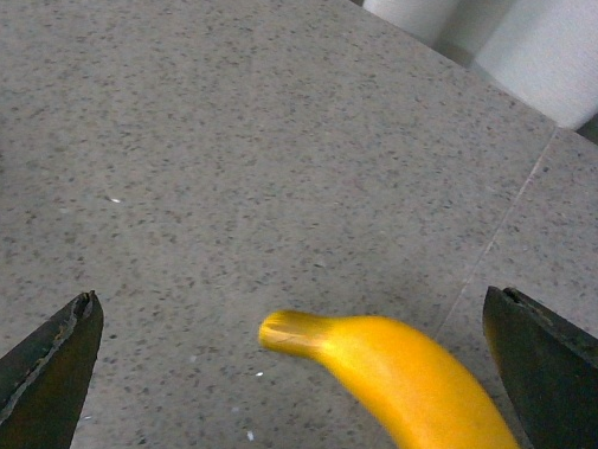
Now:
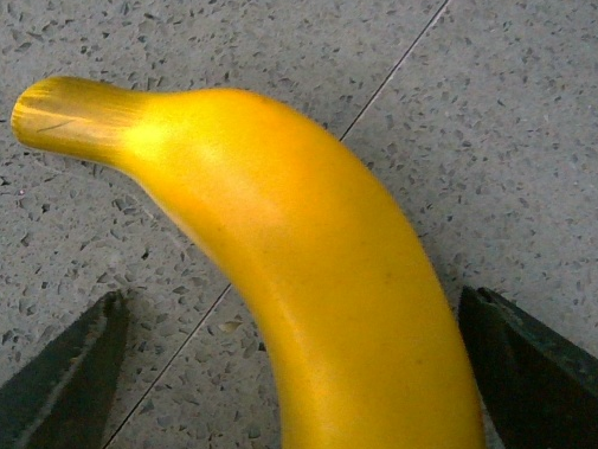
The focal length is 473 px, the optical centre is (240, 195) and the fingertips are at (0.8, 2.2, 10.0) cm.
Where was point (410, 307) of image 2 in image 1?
[492, 442]
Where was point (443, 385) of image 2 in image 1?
out of view
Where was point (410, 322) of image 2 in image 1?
out of view
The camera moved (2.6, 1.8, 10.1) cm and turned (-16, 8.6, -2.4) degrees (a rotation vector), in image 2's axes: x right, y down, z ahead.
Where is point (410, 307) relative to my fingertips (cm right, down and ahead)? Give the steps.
Same point in image 1: (492, 442)
Lens distortion: small, but the point shifts too little to triangulate reliably
Estimated depth ≈ 8.5 cm
Right of the camera = (x - centre x) × depth / focal length = (410 - 240) × 8.5 / 473 = 3.1 cm
Down from the camera = (y - centre y) × depth / focal length = (307 - 195) × 8.5 / 473 = 2.0 cm
From the fingertips = (right, down, depth) - fingertips = (3.1, 2.0, 8.5) - (0.8, 2.2, 10.0) = (2.3, -0.2, -1.5) cm
Between the fingers? maybe
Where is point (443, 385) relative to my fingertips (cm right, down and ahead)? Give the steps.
Same point in image 1: out of view, so can't triangulate
Estimated depth ≈ 8.2 cm
Right of the camera = (x - centre x) × depth / focal length = (443 - 240) × 8.2 / 473 = 3.5 cm
Down from the camera = (y - centre y) × depth / focal length = (385 - 195) × 8.2 / 473 = 3.3 cm
From the fingertips = (right, down, depth) - fingertips = (3.5, 3.3, 8.2) - (0.8, 2.2, 10.0) = (2.7, 1.1, -1.8) cm
Between the fingers? maybe
